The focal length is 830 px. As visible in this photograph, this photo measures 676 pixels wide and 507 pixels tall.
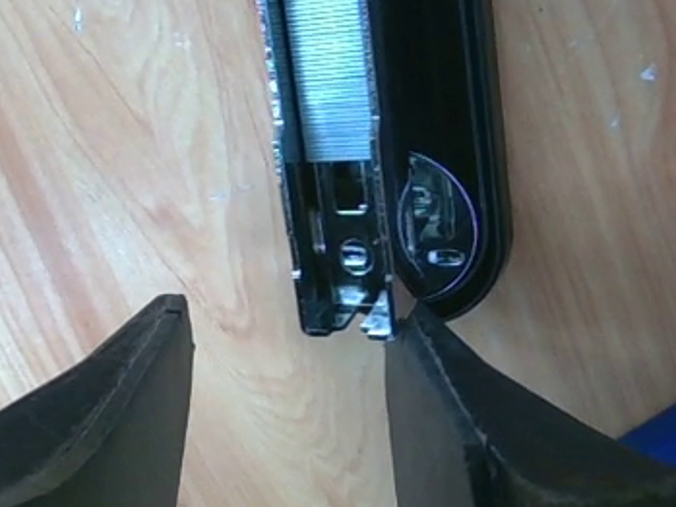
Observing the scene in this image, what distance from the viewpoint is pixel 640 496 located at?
1.68 inches

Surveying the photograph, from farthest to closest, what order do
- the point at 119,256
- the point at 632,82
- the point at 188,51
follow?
1. the point at 119,256
2. the point at 188,51
3. the point at 632,82

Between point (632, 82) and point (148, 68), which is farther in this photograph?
point (148, 68)

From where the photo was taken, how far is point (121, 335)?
121 millimetres

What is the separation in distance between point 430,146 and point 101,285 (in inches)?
3.55

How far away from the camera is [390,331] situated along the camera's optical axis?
143 mm

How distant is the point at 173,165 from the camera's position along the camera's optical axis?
168mm

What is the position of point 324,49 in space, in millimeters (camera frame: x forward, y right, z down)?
(136, -2, -34)

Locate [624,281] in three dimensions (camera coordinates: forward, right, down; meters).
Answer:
(0.144, 0.048, 0.005)

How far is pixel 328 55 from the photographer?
13.6 centimetres

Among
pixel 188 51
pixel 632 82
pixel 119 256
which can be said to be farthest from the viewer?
pixel 119 256

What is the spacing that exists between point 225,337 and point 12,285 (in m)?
0.06

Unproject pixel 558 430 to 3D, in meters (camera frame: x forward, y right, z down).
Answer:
(0.087, 0.022, 0.018)

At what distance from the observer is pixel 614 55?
0.424 feet

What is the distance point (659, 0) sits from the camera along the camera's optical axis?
124 millimetres

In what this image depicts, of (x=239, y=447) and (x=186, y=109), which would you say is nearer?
(x=186, y=109)

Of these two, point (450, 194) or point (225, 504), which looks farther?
point (225, 504)

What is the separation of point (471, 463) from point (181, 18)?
0.353ft

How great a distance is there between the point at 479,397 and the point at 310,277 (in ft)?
0.19

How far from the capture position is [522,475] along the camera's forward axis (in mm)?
70

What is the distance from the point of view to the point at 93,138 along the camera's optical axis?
17.3 centimetres

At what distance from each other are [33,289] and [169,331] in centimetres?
8.6

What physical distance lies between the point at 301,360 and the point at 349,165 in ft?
0.17
